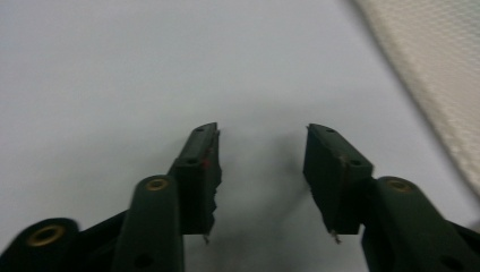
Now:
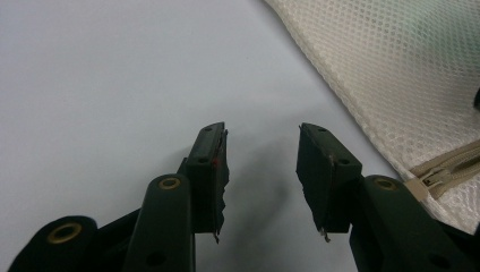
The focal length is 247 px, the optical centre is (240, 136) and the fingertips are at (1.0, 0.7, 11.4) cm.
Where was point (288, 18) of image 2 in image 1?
[374, 15]
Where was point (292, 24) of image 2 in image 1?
[380, 21]
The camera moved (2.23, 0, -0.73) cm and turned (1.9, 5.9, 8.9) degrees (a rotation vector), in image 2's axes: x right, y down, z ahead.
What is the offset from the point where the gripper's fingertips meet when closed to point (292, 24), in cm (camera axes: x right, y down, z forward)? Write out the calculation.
Same point in image 1: (380, 21)
Lens distortion: small
Without the rotation = (380, 21) rotated by (-1.9, -5.9, -8.9) degrees = (329, 19)
Parallax in x = 329 - 292 = 37 px
Pixels from centre = 329 - 240 = 89 px
Depth = (focal length * move right - pixels from centre * move ahead) / parallax = (247 * 2.23 - 89 * (-0.73)) / 37 = (550.81 - (-64.97)) / 37 = 615.78 / 37 = 16.6 cm
Right of the camera = (x - centre x) * depth / focal length = (292 - 240) * 16.6 / 247 = 3.5 cm
Down from the camera = (y - centre y) * depth / focal length = (24 - 136) * 16.6 / 247 = -7.5 cm
From the fingertips = (right, down, depth) - fingertips = (3.5, -7.5, 16.6) - (1.0, 0.7, 11.4) = (2.5, -8.2, 5.2) cm
If I closed now, would that point be between the fingertips? no
